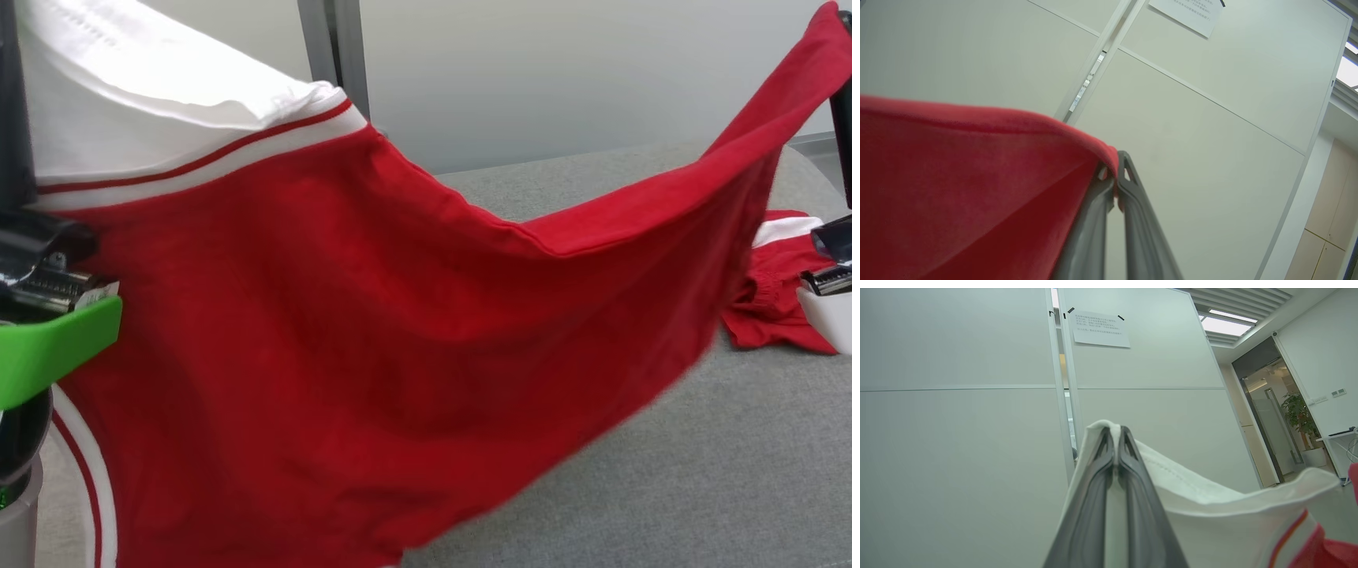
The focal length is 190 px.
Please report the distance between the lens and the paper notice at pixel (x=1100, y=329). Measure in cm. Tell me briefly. Around 102.8 cm.
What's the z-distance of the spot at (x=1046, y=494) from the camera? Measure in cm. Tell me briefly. About 66.1 cm from the camera.
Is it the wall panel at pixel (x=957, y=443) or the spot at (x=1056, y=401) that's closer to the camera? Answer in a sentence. The wall panel at pixel (x=957, y=443) is nearer.
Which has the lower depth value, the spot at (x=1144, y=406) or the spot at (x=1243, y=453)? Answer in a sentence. The spot at (x=1144, y=406) is closer to the camera.
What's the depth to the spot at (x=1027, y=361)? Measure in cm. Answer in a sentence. I'd estimate 79.7 cm.
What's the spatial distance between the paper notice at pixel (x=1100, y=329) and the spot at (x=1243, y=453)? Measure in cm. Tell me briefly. Straight line: 111.2 cm.
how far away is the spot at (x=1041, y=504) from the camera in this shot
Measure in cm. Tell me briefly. Estimated at 64.5 cm.
